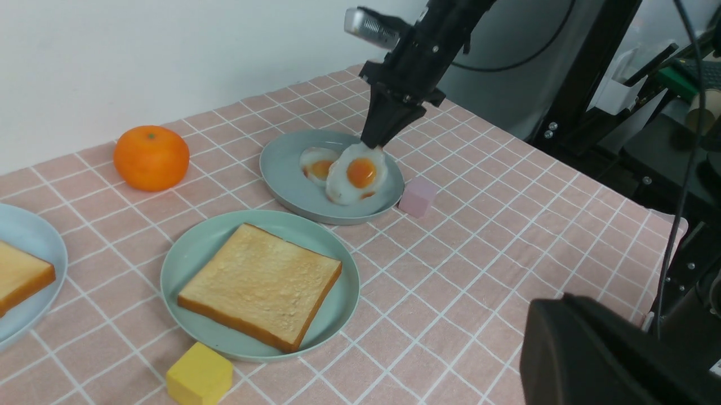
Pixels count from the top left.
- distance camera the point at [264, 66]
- 30 inches
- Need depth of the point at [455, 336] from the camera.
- 20 inches
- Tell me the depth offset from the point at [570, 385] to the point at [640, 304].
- 21 inches
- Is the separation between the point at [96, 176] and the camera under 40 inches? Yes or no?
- yes
